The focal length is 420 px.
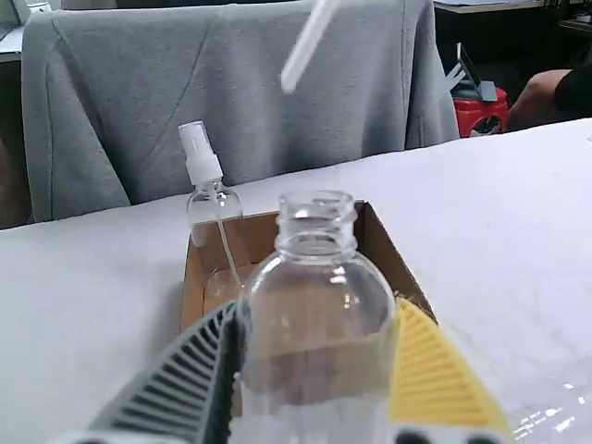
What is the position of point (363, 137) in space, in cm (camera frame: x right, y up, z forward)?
(9.4, 12.4, 58.8)

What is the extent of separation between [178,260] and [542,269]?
0.345 metres

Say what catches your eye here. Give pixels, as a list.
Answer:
- box [196, 278]
- capped bottle [204, 195]
- open bottle [315, 296]

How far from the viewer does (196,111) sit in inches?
20.21

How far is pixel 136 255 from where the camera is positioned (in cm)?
44.1

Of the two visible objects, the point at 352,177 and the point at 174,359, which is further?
the point at 352,177

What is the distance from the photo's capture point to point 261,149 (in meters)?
0.556

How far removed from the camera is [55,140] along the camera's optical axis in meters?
0.500

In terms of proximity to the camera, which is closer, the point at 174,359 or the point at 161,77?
the point at 174,359

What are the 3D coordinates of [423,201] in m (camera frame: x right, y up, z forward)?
(0.146, 0.028, 0.483)

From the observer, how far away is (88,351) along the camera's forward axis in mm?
343

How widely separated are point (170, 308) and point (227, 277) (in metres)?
0.057

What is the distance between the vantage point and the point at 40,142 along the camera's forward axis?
0.508m

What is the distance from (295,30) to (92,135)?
275 millimetres

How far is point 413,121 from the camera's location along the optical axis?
1.913 ft

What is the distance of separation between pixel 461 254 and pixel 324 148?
255mm

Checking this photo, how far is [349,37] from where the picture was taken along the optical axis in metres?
0.500

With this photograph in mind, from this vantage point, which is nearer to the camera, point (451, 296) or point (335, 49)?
point (451, 296)
